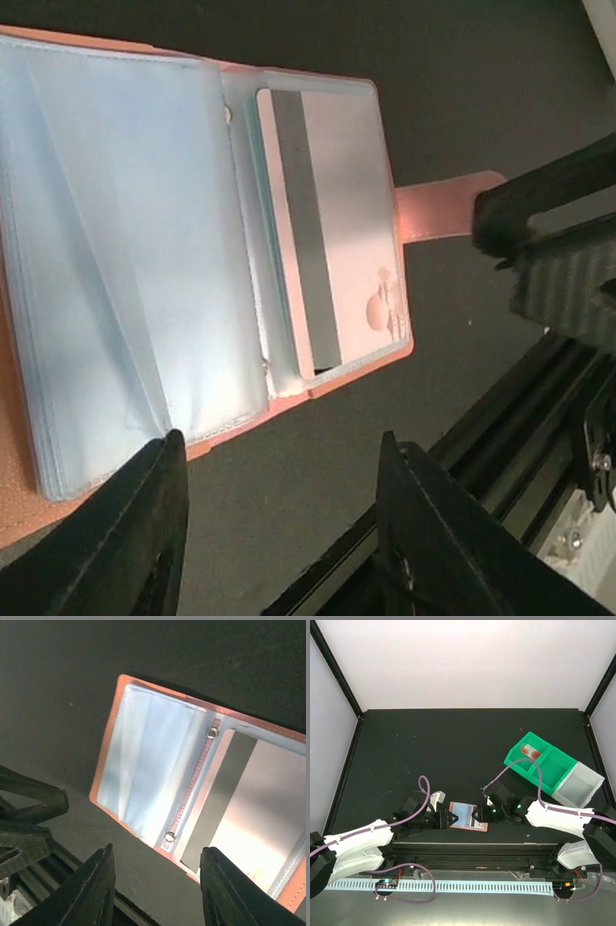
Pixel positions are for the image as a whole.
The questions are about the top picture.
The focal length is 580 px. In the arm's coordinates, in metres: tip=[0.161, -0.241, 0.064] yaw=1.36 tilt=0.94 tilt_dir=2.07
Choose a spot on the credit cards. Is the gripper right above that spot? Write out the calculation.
Credit cards: pixel (329, 223)
Going straight down, the gripper lands at: (126, 433)
Gap right in the picture ≈ 0.067 m
Gap up in the picture ≈ 0.057 m
Picture right, in the arm's axes = (cos(yaw), sin(yaw)) = (cos(1.36), sin(1.36)) = (0.209, 0.978)
Picture up, in the arm's axes = (-sin(yaw), cos(yaw)) = (-0.978, 0.209)
Move = gap right × picture right + gap up × picture up = 0.067 × (0.209, 0.978) + 0.057 × (-0.978, 0.209) = (-0.042, 0.077) m
Target = tip + move = (0.161, -0.241) + (-0.042, 0.077) = (0.119, -0.164) m
Distance to move = √((-0.042)² + 0.077²) = 0.088 m
Lined up (within 0.02 m)? 0.088 ≥ 0.02, so no
